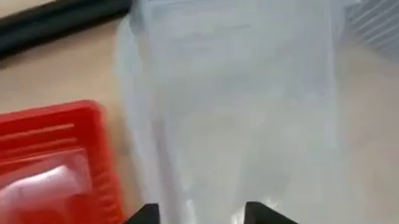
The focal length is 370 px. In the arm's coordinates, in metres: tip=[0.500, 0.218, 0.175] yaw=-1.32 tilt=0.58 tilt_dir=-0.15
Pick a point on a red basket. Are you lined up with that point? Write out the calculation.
Red basket: pixel (1, 193)
Going straight down, the gripper lands at: (125, 222)
Error right in the picture: about -0.087 m
Error up in the picture: about 0.019 m
Picture right, in the arm's axes = (cos(yaw), sin(yaw)) = (cos(-1.32), sin(-1.32)) = (0.248, -0.969)
Picture up, in the arm's axes = (-sin(yaw), cos(yaw)) = (0.969, 0.248)
Move = error right * picture right + error up * picture up = -0.087 * (0.248, -0.969) + 0.019 * (0.969, 0.248) = (-0.003, 0.089) m
Goal = tip + move = (0.500, 0.218) + (-0.003, 0.089) = (0.497, 0.307) m
Length of the move = sqrt((-0.003)^2 + 0.089^2) = 0.089 m
Lined up (within 0.02 m)? 0.089 >= 0.02, so no
